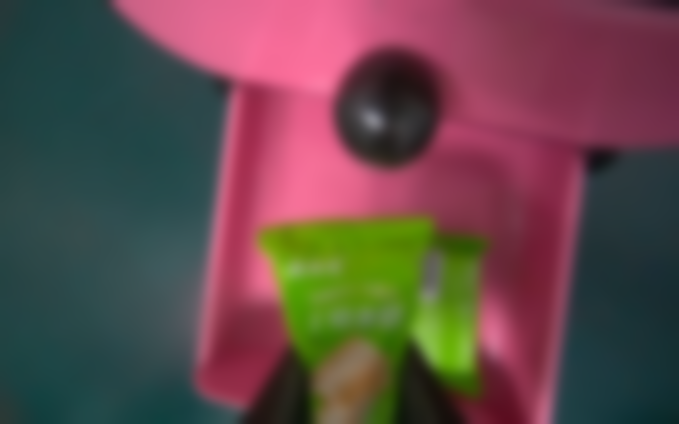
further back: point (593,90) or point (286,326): point (286,326)
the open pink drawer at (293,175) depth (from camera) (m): 0.162
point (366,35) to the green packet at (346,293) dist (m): 0.070
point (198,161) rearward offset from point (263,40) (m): 0.103
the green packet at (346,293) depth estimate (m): 0.068
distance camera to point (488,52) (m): 0.065
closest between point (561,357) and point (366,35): point (366,35)
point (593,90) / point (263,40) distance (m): 0.105
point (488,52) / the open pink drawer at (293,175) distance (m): 0.123
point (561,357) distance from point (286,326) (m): 0.172
